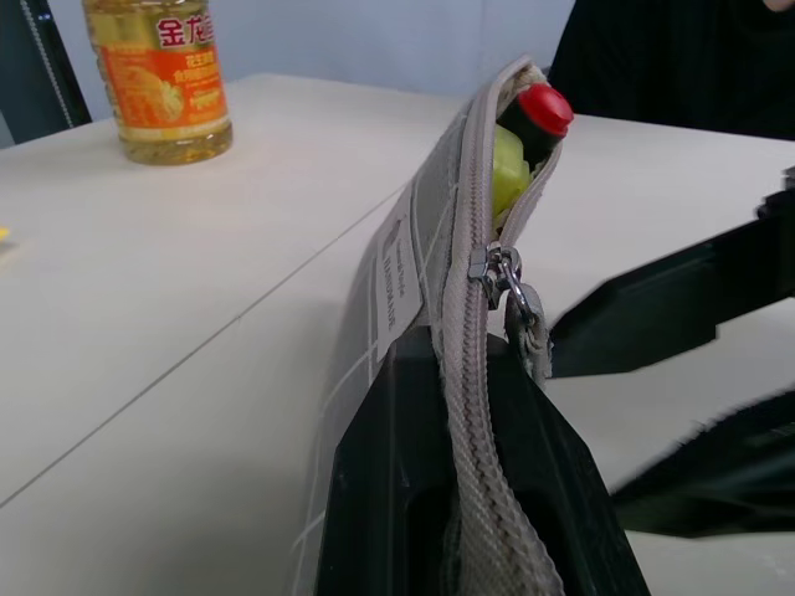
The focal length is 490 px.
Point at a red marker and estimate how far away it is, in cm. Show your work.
Location: (542, 114)
Edges: (514, 100), (556, 142)
Size in pixels = sqrt((556 - 514)^2 + (142 - 100)^2) = 59 px
Real size ≈ 1.6 cm
Depth = focal length * real size / size in pixels = 490 * 1.6 / 59 = 13.3 cm
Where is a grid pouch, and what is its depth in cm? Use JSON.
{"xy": [417, 229], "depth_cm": 12.1}
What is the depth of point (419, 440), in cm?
6.2
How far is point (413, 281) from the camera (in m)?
0.11
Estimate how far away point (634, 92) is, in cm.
70.8
